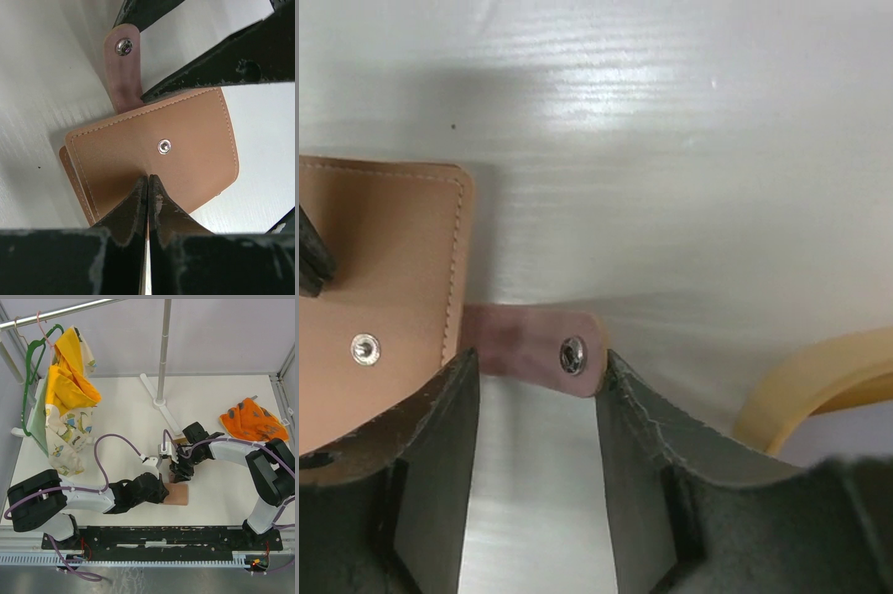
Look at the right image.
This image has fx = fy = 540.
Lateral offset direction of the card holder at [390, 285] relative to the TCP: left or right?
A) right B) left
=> B
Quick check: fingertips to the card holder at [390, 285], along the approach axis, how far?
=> 1.4 centimetres
